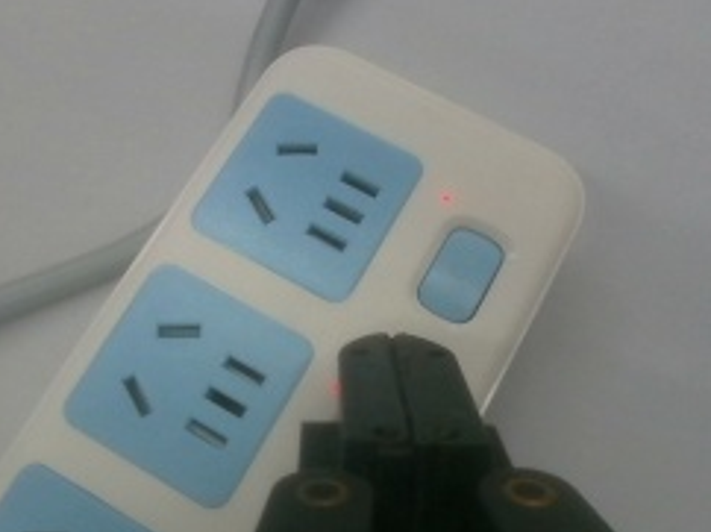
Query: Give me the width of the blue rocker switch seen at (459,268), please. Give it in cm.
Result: 1.1
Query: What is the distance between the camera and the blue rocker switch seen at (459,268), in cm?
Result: 11.7
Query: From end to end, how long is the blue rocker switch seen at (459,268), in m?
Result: 0.018
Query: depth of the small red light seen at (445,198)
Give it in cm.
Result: 12.1
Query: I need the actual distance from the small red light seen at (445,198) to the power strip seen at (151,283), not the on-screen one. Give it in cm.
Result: 5.7
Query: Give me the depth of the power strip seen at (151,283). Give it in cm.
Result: 11.7
